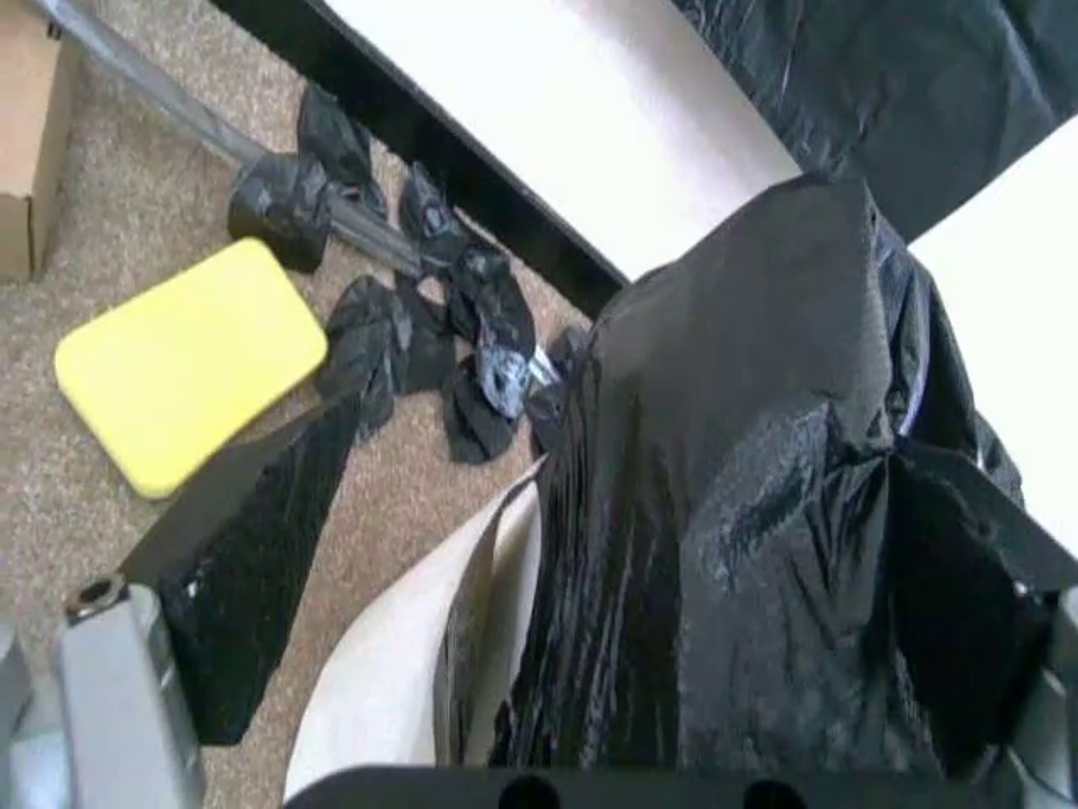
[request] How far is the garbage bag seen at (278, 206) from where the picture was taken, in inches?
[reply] Somewhere near 12.9 inches.
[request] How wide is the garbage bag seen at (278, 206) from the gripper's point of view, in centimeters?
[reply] 5.6 centimeters, roughly.
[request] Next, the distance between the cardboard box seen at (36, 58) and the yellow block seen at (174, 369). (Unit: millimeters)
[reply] Around 114 millimeters, point to point.
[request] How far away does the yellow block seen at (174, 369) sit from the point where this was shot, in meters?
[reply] The yellow block seen at (174, 369) sits about 0.273 meters away.
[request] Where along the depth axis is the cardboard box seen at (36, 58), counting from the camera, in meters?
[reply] 0.244 meters, roughly.
